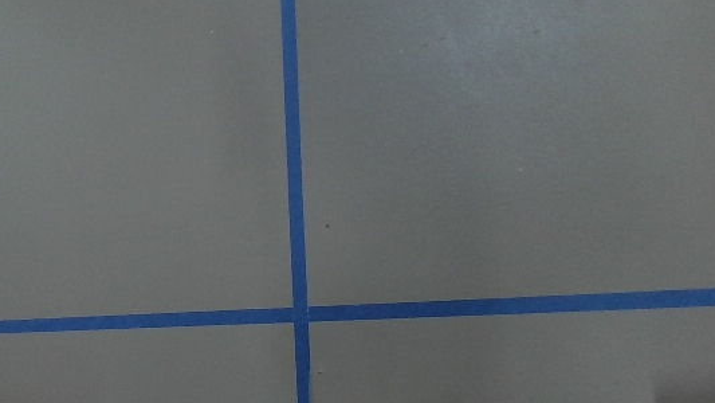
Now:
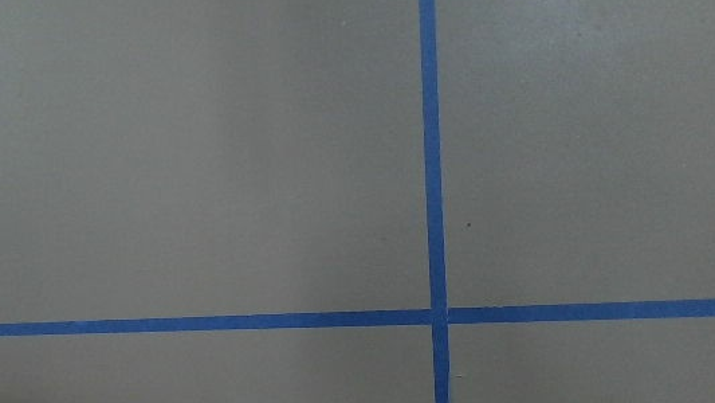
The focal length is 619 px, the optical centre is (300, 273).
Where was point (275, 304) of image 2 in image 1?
[149, 304]
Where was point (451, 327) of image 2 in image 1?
[311, 325]
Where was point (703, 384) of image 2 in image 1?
[539, 377]
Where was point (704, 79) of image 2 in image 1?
[538, 87]
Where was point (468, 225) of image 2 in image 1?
[327, 226]
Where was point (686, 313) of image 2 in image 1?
[523, 309]
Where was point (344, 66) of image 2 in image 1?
[212, 73]
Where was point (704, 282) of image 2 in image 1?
[539, 280]
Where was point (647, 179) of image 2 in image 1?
[487, 182]
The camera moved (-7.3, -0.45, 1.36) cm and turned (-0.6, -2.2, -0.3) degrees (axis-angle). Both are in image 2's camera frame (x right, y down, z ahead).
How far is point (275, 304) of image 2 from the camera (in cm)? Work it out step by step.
Match in image 1: (149, 304)
Lens distortion: small
With the camera's turn undone = (149, 304) rotated by (0.6, 2.2, 0.3) degrees = (174, 297)
Parallax in x = 174 - 275 = -101 px
Pixels from centre = 174 - 300 = -126 px
Depth = (focal length * move right - pixels from centre * move ahead) / parallax = (619 * (-7.3) - (-126) * 1.36) / (-101) = (-4518.7 - (-171.36)) / (-101) = -4347.34 / (-101) = 43.0 cm
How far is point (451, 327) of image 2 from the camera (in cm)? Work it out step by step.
Match in image 1: (311, 325)
Lens distortion: small
With the camera's turn undone = (311, 325) rotated by (0.6, 2.2, 0.3) degrees = (335, 319)
Parallax in x = 335 - 451 = -116 px
Pixels from centre = 335 - 300 = 35 px
Depth = (focal length * move right - pixels from centre * move ahead) / parallax = (619 * (-7.3) - 35 * 1.36) / (-116) = (-4518.7 - 47.6) / (-116) = -4566.3 / (-116) = 39.4 cm
